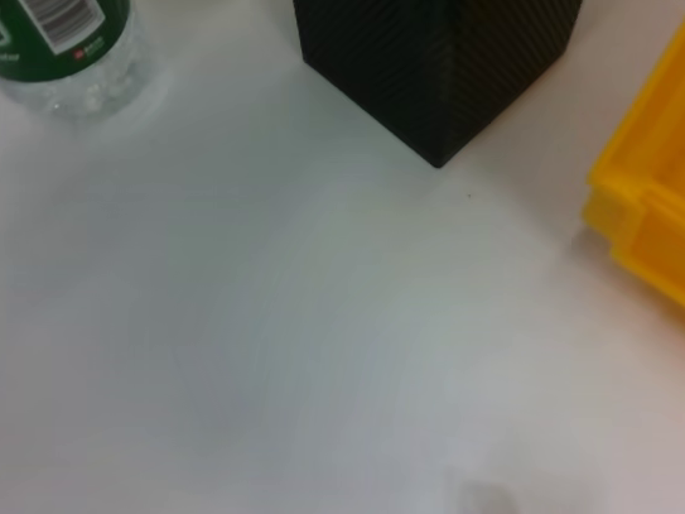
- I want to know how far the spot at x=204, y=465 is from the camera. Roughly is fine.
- around 0.24 meters
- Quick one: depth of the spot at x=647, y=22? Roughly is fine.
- around 0.29 meters
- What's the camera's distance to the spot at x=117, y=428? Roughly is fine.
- around 0.24 meters
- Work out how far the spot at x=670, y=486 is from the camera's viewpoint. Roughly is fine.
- around 0.23 meters
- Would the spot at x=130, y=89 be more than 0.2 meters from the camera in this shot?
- yes
